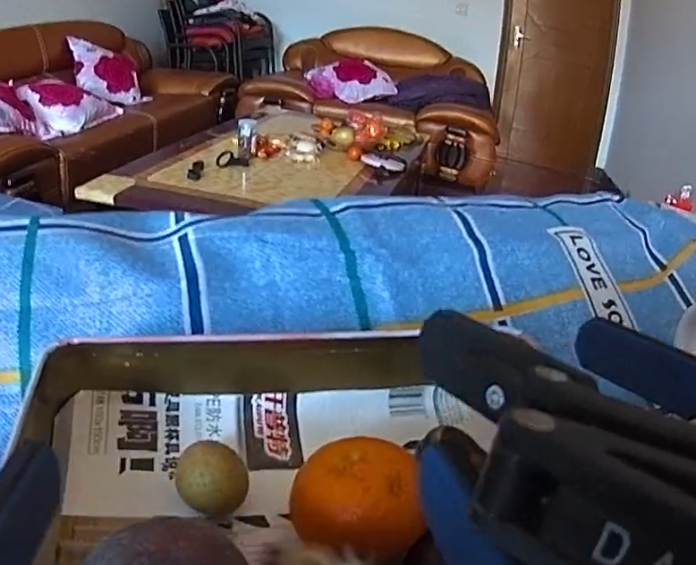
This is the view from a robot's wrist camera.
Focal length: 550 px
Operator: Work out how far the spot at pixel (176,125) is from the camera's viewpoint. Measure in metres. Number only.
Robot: 2.63
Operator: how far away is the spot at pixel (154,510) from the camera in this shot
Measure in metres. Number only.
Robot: 0.18
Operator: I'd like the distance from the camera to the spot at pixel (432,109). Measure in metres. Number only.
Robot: 3.06
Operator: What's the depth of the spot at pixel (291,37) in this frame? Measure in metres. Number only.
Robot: 3.89
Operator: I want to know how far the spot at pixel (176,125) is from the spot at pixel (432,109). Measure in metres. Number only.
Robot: 1.45
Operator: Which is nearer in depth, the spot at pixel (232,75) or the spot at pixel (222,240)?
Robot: spot at pixel (222,240)
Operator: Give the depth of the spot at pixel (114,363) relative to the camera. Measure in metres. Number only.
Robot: 0.20
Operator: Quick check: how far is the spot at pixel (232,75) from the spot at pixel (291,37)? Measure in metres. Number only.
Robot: 0.75
